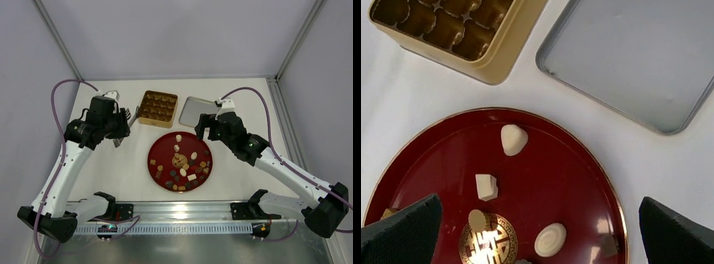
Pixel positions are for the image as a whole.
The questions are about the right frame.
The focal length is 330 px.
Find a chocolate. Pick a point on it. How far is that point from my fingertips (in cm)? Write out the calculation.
Where the fingertips would meet: pixel (539, 205), depth: about 14.9 cm
Chocolate: pixel (551, 240), depth: about 33.3 cm
Ahead = object depth - fingertip depth = 33.3 - 14.9 = 18.4 cm
Right of the fingertips: about 0.9 cm
Down from the fingertips: about 5.8 cm
Straight-line distance = sqrt(ahead^2 + right^2 + down^2) = sqrt(18.4^2 + 0.9^2 + 5.8^2) = 19.3 cm
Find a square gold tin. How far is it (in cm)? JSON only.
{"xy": [464, 15], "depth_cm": 35.7}
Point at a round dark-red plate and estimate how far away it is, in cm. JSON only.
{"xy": [552, 166], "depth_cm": 35.7}
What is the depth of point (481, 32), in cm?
36.2
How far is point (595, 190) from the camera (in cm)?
34.0
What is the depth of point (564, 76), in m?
0.38
